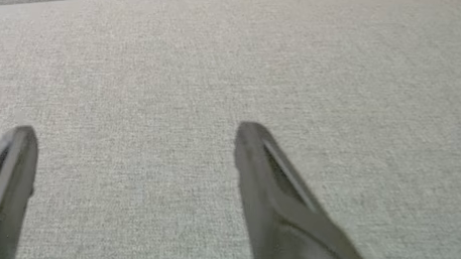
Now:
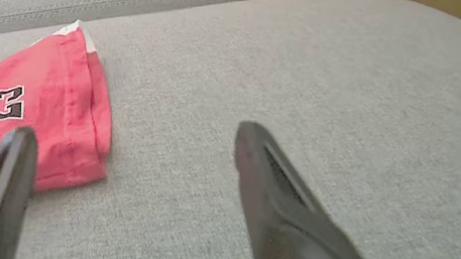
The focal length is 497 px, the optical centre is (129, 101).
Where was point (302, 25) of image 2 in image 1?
[447, 8]
